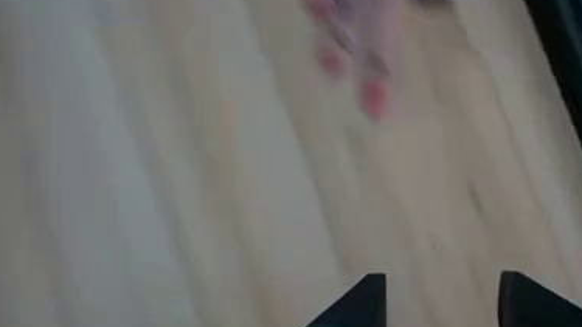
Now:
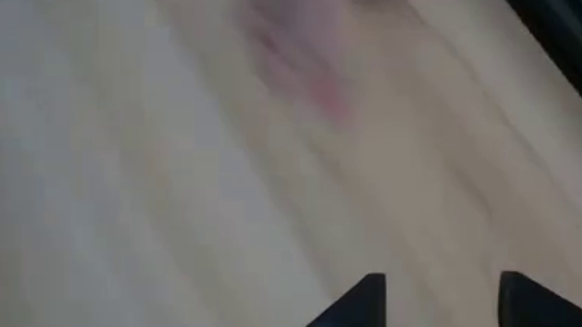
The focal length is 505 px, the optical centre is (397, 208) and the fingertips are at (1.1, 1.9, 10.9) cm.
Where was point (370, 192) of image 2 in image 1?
[392, 191]
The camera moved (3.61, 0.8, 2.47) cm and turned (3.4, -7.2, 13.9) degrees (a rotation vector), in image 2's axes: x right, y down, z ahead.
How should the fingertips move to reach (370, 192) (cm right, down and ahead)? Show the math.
Same point in image 1: (392, 191)
Lens distortion: small
Without the rotation = (392, 191) rotated by (-3.4, 7.2, -13.9) degrees = (455, 215)
Parallax in x = 455 − 370 = 85 px
Pixels from centre = 455 − 397 = 58 px
Depth = (focal length × move right − pixels from centre × move ahead) ÷ parallax = (505 × 3.61 − 58 × 2.47) ÷ 85 = (1823.05 − 143.26) ÷ 85 = 1679.79 ÷ 85 = 19.8 cm
Right of the camera = (x − centre x) × depth ÷ focal length = (370 − 397) × 19.8 ÷ 505 = -1.1 cm
Down from the camera = (y − centre y) × depth ÷ focal length = (192 − 208) × 19.8 ÷ 505 = -0.6 cm
Offset = (right, down, depth) − fingertips = (-1.1, -0.6, 19.8) − (1.1, 1.9, 10.9) = (-2.2, -2.5, 8.9) cm
Between the fingers? no
